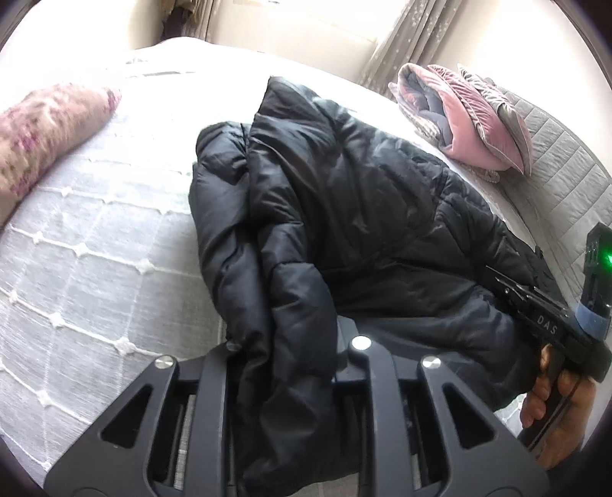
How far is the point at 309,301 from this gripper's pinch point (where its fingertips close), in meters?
0.046

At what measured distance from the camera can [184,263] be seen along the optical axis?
0.185m

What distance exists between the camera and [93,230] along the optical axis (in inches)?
6.49

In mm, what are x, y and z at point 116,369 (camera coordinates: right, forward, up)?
(-128, 111, -91)

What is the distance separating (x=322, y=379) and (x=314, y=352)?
0.010 m

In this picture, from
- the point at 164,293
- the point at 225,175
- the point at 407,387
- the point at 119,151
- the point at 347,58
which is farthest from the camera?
the point at 347,58

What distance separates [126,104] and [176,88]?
14.1 centimetres

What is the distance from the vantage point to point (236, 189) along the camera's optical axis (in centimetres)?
12.5

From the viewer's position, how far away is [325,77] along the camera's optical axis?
1019mm

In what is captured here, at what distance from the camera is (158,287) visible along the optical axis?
0.163 metres

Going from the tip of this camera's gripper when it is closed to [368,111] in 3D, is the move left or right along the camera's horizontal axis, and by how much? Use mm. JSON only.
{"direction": "right", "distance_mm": 276}

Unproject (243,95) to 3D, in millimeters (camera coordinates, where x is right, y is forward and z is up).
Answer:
(-126, 478, 348)

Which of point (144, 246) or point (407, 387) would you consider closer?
point (407, 387)

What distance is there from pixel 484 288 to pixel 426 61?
107.33 inches

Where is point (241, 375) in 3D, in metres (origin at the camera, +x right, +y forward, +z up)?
(-0.020, 0.074, -0.049)

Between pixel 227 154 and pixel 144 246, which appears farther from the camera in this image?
pixel 144 246

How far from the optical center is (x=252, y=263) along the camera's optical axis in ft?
0.332

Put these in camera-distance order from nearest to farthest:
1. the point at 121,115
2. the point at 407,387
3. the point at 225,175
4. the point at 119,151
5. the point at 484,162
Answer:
the point at 407,387 < the point at 225,175 < the point at 119,151 < the point at 121,115 < the point at 484,162

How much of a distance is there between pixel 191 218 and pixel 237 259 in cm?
14.0

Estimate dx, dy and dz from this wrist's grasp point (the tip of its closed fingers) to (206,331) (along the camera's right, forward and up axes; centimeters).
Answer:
(-6.6, 2.7, -3.2)

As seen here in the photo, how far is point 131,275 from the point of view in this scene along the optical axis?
159mm

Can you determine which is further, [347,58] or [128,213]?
[347,58]

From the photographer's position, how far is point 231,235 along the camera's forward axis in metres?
0.108

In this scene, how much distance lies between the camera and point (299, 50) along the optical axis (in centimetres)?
177.5

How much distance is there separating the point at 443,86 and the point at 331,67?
5.172ft

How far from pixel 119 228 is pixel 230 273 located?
0.164 m

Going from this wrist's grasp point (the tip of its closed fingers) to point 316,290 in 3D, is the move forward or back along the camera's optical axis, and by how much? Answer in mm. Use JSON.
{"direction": "back", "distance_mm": 39}
